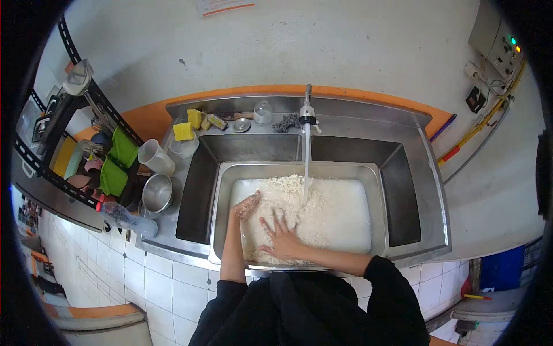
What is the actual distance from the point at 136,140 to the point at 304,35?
850mm

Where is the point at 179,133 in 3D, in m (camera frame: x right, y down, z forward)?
(-0.480, -0.192, 0.731)

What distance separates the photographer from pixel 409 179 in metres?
0.684

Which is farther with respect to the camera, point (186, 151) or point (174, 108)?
point (174, 108)

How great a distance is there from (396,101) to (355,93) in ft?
0.831

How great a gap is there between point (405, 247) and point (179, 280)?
1705 mm

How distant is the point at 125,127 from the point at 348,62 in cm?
99.8

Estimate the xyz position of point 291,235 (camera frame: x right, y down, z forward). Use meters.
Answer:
(0.033, 0.181, 0.500)

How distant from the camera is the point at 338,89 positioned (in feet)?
2.302

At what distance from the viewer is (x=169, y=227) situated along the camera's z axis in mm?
603

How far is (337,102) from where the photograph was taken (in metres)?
0.763

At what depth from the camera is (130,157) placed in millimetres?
565

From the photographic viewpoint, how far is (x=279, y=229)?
515 millimetres

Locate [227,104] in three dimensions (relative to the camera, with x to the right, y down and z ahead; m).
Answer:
(-0.265, -0.345, 0.808)

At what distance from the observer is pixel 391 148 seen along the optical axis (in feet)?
2.805

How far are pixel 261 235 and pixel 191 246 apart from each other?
1.014 feet

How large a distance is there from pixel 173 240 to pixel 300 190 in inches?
21.34

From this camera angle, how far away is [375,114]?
0.798 meters

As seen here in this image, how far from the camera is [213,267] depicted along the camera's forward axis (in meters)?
0.536
